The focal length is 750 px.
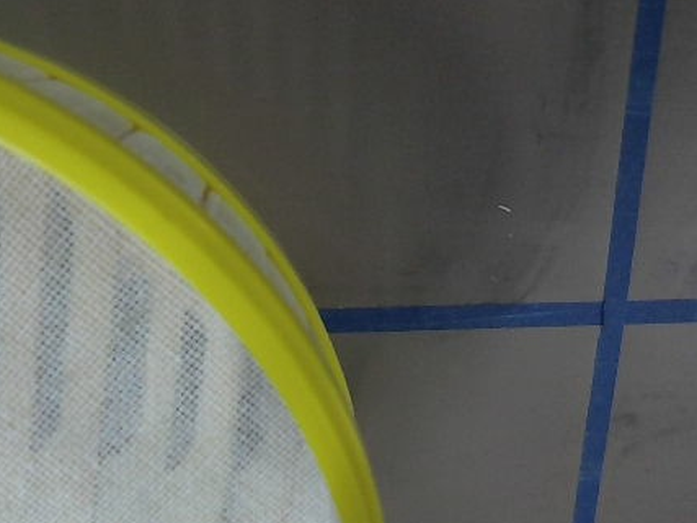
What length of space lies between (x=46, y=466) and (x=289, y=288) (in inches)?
2.74

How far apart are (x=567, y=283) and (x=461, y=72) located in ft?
0.299

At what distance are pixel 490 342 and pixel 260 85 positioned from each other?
131 mm

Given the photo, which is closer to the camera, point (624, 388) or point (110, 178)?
point (110, 178)

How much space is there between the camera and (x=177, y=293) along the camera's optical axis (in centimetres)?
14.6

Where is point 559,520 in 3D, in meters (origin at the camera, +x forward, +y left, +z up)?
(0.325, -0.091, -0.112)

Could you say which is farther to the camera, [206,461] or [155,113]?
[155,113]

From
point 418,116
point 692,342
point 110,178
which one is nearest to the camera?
point 110,178

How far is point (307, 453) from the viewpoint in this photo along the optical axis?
0.506ft

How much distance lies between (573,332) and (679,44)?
4.40 inches

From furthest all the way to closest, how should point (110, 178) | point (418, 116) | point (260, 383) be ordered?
point (418, 116)
point (260, 383)
point (110, 178)

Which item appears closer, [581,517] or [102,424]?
[102,424]

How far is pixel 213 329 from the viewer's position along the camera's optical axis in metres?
0.149

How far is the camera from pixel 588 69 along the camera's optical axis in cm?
27.5

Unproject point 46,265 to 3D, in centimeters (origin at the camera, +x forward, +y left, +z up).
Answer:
(14.4, 5.8, -0.1)

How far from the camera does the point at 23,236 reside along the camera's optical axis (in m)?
0.141

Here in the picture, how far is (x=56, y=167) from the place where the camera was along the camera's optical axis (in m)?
0.106

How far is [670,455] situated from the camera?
323mm

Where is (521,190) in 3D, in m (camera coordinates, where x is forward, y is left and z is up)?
(0.283, -0.064, 0.026)

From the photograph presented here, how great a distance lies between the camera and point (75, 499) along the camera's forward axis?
0.159 m

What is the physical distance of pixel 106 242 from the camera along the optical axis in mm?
142

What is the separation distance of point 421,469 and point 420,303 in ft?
0.238

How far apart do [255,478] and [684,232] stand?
0.692ft
